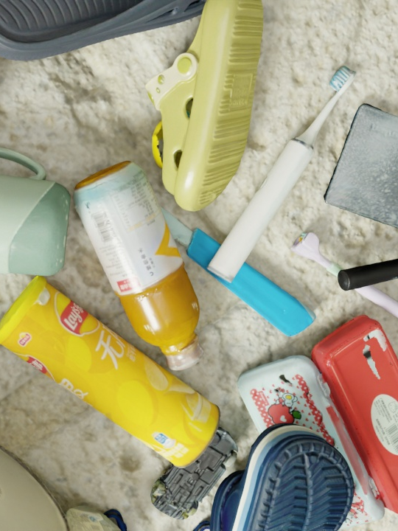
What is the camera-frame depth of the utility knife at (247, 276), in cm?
63.3
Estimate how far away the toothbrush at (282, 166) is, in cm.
60.8
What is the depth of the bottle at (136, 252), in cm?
60.0
